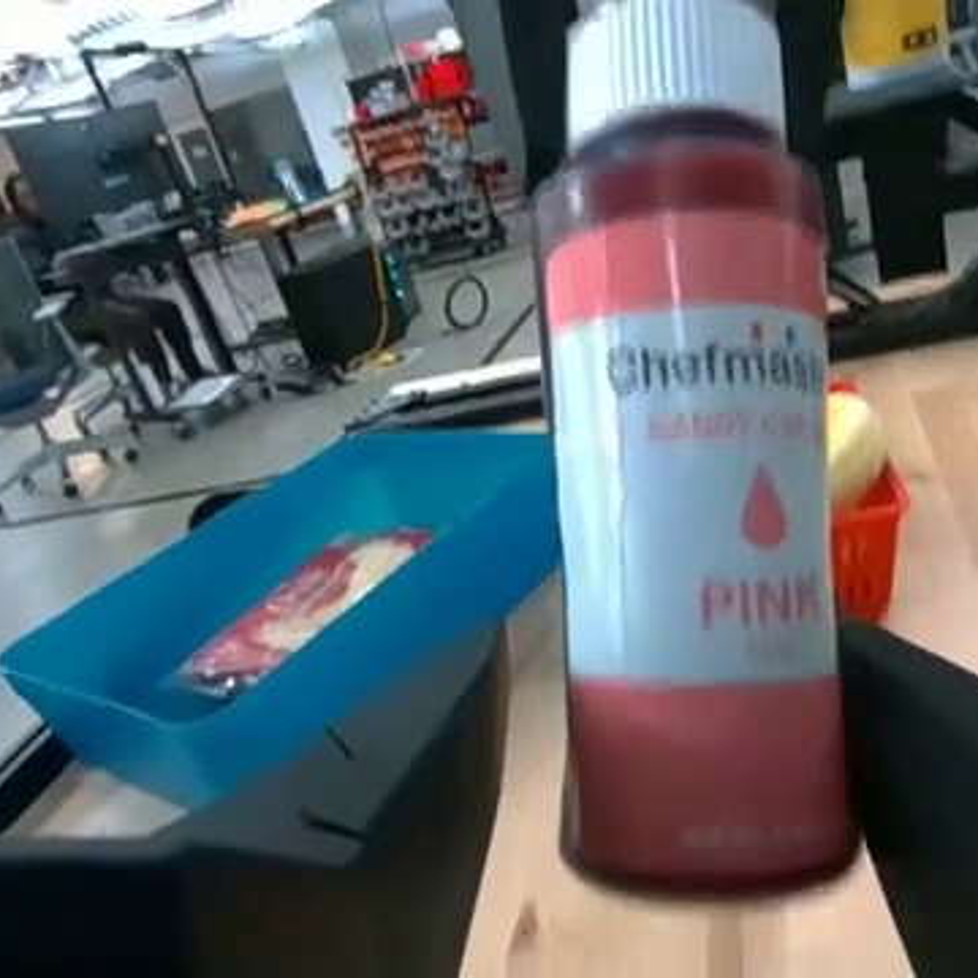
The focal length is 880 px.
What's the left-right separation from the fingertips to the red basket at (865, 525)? right: 101 millimetres
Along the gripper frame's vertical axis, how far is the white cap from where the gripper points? up: 67 millimetres
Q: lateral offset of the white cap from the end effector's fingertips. left: 3 millimetres
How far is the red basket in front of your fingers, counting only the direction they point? 238 millimetres
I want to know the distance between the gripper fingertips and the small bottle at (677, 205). 53 millimetres
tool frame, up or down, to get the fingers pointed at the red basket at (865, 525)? down
